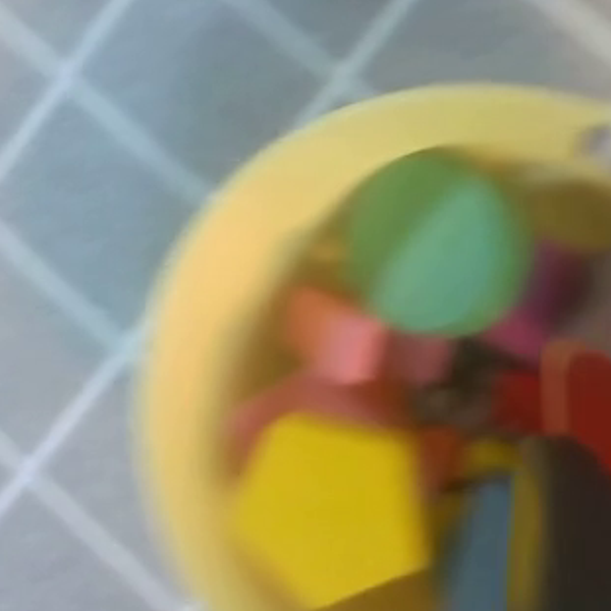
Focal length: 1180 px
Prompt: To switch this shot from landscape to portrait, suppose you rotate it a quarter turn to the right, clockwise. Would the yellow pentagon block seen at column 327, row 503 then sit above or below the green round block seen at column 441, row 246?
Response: Above.

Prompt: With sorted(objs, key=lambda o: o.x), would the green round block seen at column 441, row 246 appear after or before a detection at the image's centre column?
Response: After.

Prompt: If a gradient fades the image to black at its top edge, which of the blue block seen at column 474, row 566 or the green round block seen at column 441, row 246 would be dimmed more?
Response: The green round block.

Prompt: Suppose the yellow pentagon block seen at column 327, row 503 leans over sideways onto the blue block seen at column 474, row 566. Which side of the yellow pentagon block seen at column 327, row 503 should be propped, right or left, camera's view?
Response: Right.

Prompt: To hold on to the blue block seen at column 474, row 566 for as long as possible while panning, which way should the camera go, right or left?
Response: Right.

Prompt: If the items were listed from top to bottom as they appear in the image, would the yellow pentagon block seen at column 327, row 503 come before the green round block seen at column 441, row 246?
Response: No.

